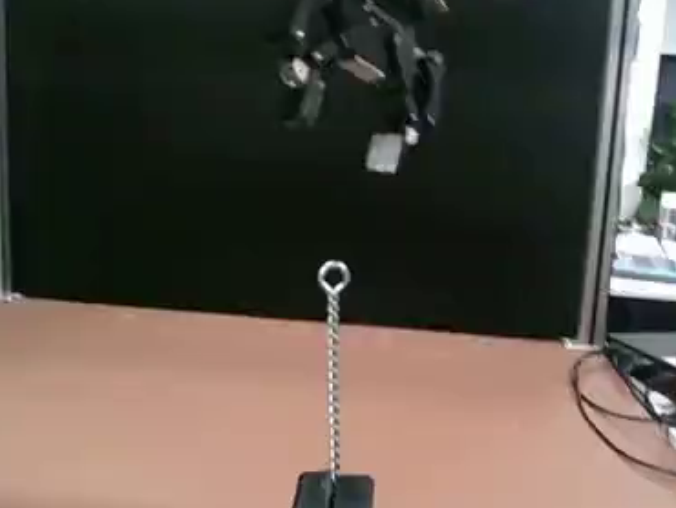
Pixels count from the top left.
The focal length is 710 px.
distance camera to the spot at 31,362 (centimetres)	108.2
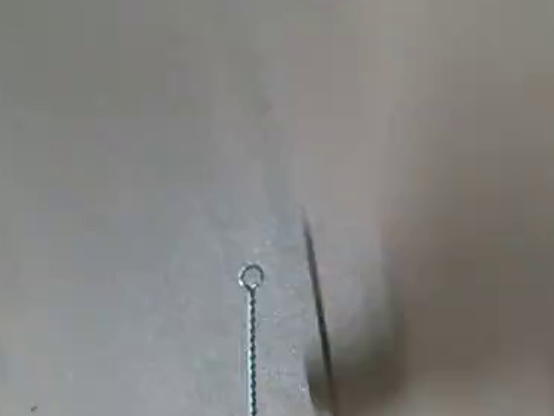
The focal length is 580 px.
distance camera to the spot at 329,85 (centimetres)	14.7
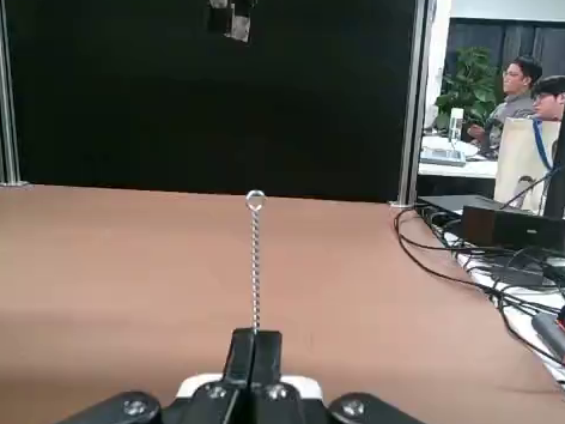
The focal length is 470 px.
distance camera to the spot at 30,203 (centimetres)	120.6
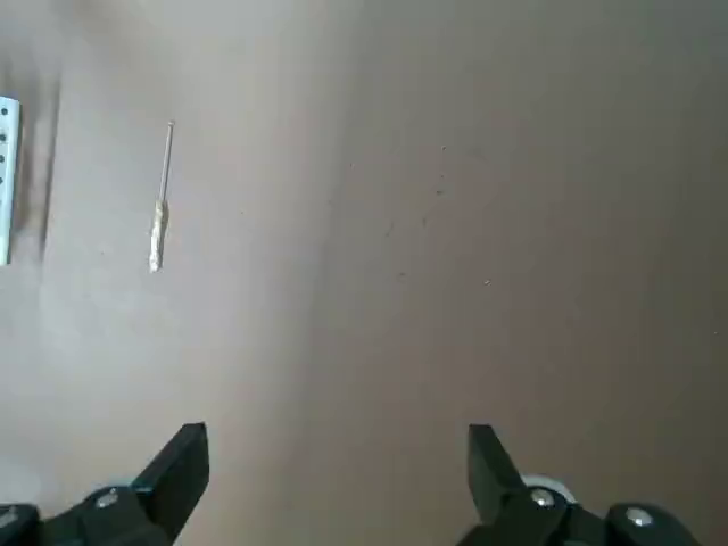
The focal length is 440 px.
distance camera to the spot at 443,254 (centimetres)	57.9
